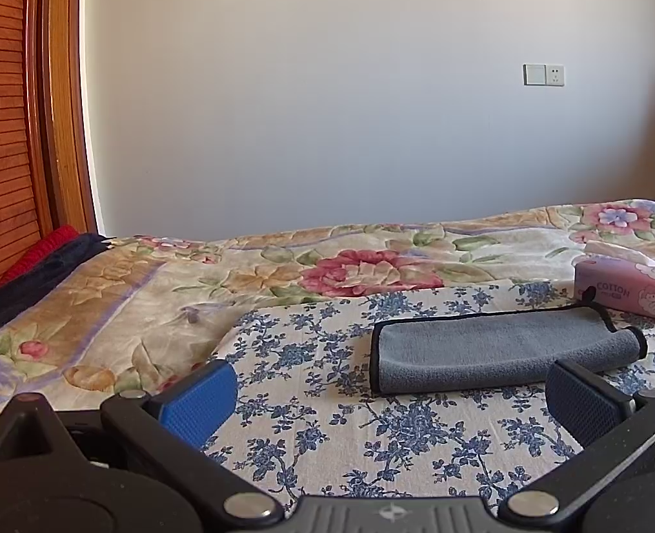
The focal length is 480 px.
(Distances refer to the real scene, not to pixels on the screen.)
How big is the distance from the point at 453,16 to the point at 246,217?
116.4cm

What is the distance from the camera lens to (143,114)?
1.872 meters

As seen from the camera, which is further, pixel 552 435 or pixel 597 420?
pixel 552 435

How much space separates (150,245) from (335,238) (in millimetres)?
444

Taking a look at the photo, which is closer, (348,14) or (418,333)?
(418,333)

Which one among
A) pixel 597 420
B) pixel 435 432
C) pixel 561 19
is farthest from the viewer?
pixel 561 19

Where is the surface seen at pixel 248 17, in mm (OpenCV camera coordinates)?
(-342, -977, 1711)

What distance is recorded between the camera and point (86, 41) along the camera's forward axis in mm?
1786

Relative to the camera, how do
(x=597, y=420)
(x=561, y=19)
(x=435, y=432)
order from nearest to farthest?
(x=597, y=420) < (x=435, y=432) < (x=561, y=19)

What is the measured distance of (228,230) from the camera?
2.000 metres

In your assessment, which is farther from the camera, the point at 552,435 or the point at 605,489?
the point at 552,435

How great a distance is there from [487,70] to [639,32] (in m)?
0.736

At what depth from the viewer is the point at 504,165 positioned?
1.798m

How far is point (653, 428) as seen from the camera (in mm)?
70

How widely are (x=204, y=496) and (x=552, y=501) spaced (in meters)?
0.051

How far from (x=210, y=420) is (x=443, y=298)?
61.8cm

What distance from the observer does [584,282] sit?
2.022 feet

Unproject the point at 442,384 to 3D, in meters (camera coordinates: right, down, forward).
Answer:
(0.112, 0.118, 0.459)

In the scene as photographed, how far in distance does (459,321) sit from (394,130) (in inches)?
53.14

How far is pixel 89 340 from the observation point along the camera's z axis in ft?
2.168

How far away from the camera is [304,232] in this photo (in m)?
1.180

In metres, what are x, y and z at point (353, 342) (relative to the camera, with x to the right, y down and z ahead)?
(0.032, 0.095, 0.598)

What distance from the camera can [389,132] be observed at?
1810 millimetres
